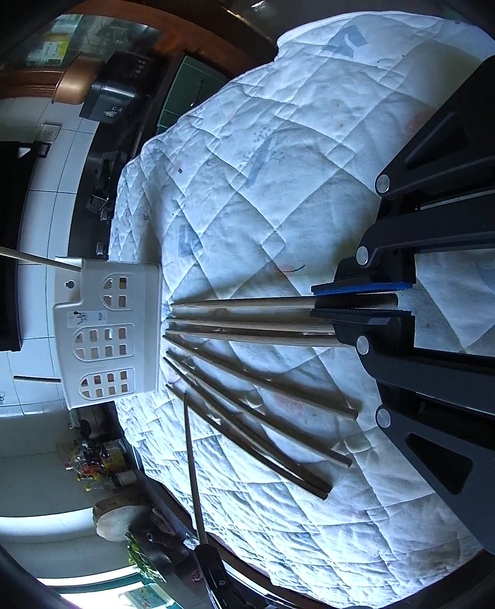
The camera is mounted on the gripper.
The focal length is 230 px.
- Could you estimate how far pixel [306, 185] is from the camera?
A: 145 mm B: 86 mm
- A
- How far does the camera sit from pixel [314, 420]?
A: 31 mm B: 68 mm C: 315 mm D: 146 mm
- D
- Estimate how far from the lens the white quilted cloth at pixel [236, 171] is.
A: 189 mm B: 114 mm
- A
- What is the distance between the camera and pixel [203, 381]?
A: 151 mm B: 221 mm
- B
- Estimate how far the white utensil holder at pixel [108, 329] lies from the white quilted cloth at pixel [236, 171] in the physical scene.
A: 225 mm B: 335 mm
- A
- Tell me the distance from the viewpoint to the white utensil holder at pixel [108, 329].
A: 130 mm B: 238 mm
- B
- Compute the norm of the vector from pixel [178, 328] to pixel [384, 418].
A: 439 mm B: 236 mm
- B
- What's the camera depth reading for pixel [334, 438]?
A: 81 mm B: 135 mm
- B
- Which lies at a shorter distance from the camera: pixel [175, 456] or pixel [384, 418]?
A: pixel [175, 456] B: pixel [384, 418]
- B
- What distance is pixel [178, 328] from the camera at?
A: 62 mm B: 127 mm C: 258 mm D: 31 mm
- C
